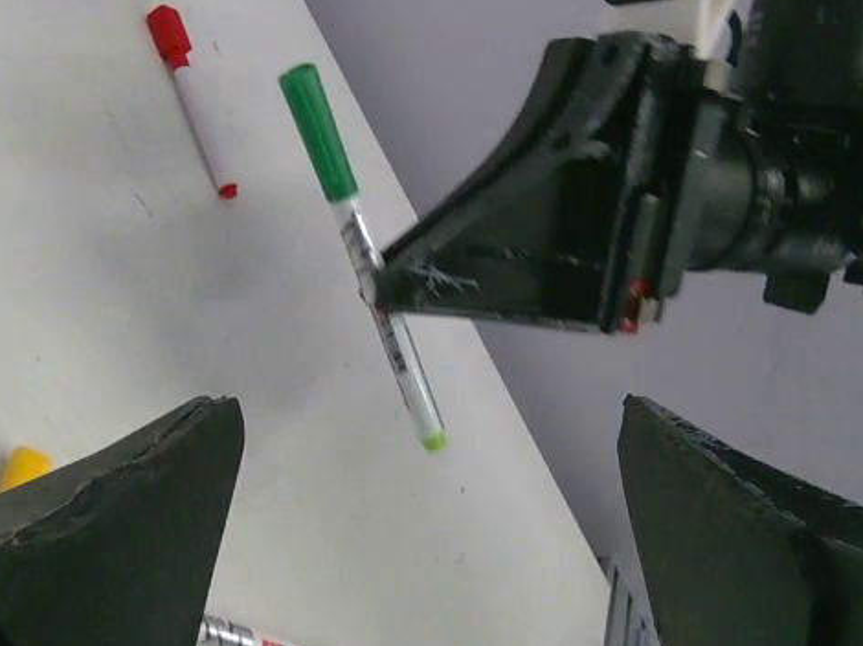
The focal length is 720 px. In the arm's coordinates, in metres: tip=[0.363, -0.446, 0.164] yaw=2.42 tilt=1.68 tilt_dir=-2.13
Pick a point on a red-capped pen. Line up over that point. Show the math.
Red-capped pen: pixel (190, 98)
Spot straight below the gripper: (15, 602)
Error right in the image ≈ -0.042 m (as if seen from straight overhead; perspective puts the point's pixel right of the landing spot)
Error up in the image ≈ 0.256 m
Image right, in the arm's axes = (cos(yaw), sin(yaw)) = (cos(2.42), sin(2.42)) = (-0.751, 0.661)
Image up, in the arm's axes = (-sin(yaw), cos(yaw)) = (-0.661, -0.751)
Move = error right * image right + error up * image up = -0.042 * (-0.751, 0.661) + 0.256 * (-0.661, -0.751) = (-0.138, -0.220) m
New position = tip + move = (0.363, -0.446) + (-0.138, -0.220) = (0.225, -0.666) m
Distance to move = sqrt((-0.138)^2 + (-0.220)^2) = 0.260 m
Lined up before moving (within 0.02 m)? 0.260 >= 0.02, so no
